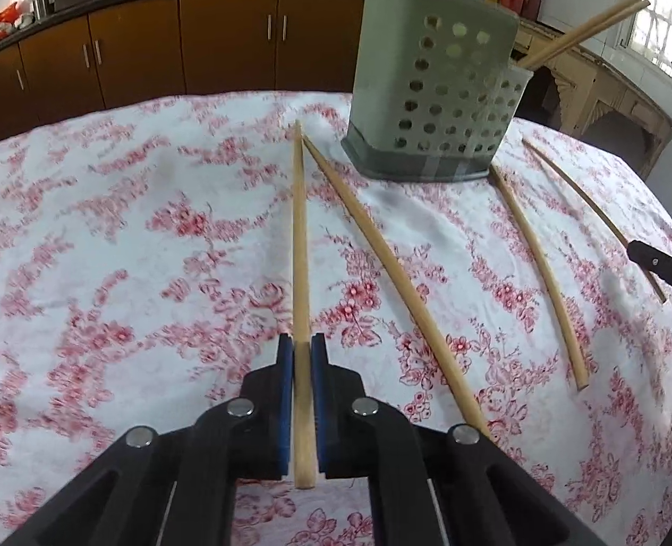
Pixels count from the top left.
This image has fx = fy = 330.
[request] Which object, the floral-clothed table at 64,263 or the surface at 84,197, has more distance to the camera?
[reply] The surface at 84,197, it's more distant.
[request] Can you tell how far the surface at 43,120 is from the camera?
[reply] Roughly 90.2 centimetres.
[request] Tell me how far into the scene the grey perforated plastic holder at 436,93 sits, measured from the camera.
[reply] The depth is 17.9 centimetres.
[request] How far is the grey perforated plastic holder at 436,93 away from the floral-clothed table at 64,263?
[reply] Close to 25.2 centimetres.
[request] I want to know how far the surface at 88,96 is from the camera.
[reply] Around 93.3 centimetres.
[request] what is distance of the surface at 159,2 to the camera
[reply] It's 75.4 centimetres away.
